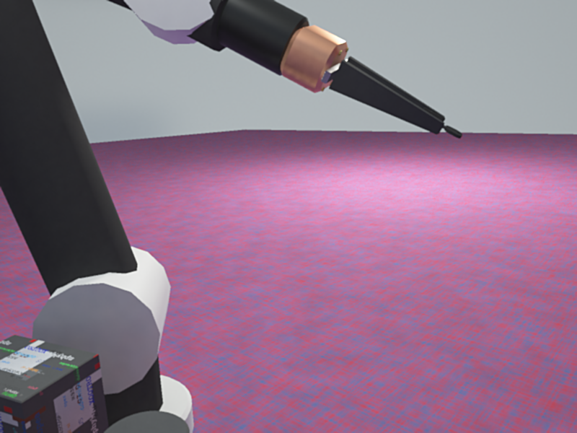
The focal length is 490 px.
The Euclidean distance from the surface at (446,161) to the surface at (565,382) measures 85.1 in.
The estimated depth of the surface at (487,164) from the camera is 96.9 in.
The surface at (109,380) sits 17.3 in from the camera.
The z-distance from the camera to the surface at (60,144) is 16.4 in.
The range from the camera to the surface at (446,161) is 103.5 in.
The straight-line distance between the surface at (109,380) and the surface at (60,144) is 8.4 in.
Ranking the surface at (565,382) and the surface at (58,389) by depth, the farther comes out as the surface at (565,382).
